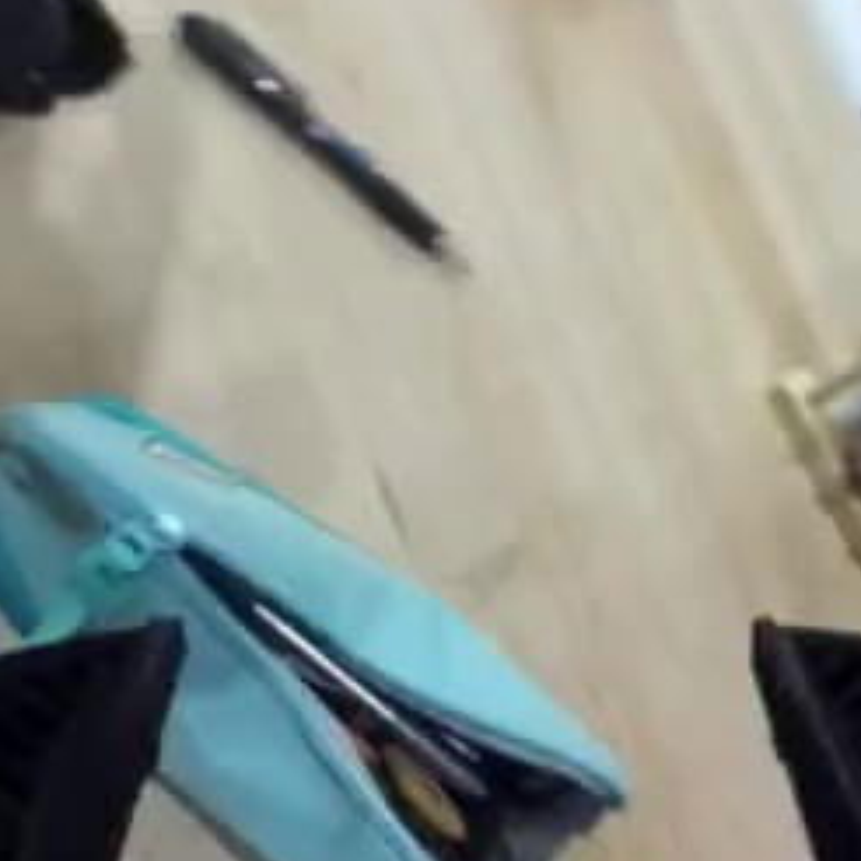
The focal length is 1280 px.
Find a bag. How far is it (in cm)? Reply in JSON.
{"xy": [239, 631], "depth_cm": 36.4}
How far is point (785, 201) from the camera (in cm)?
59.6
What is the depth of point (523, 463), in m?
0.512
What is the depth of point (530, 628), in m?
0.498
